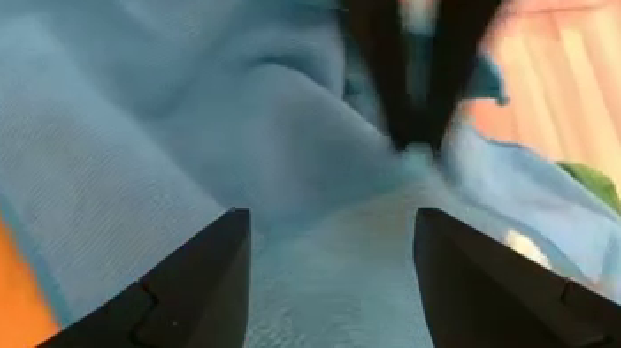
Looking at the gripper, is the sky-blue microfiber towel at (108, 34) off to its left or its right?
Answer:
Left
Determine the axial distance between the fingertips and the sky-blue microfiber towel.
Answer:
Around 11.0 cm
In the wrist-mounted camera's picture, how far above or below the tool's aim does the sky-blue microfiber towel appear?
Answer:
Up 1.6 cm
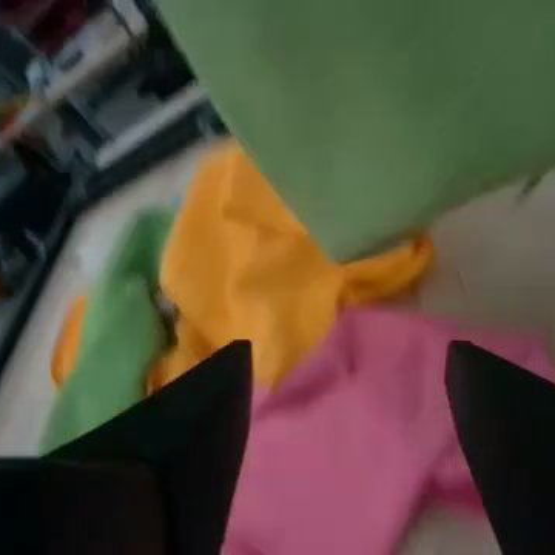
Looking at the gripper, is the green fabric at (122, 333) off to its left or its right?
Answer:
Left
Determine the axial distance between the fingertips and the green fabric at (122, 333).
Answer:
Around 25.6 cm
In the wrist-mounted camera's picture, how far above or below the tool's aim does the pink towel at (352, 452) appear?
Answer:
Down 11.8 cm
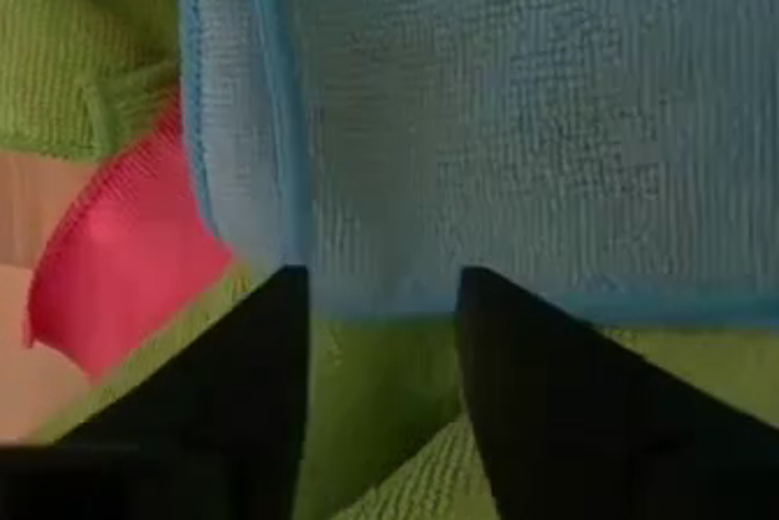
Looking at the gripper, is the sky-blue microfiber towel at (627, 1) off to its left or its right?
Answer:
Right
Determine the axial distance between the fingertips and the pink towel at (130, 261).
Answer:
Around 8.5 cm
In the wrist-mounted camera's picture, how far above or below the tool's aim does the sky-blue microfiber towel at (627, 1) appear?
Answer:
Up 4.1 cm
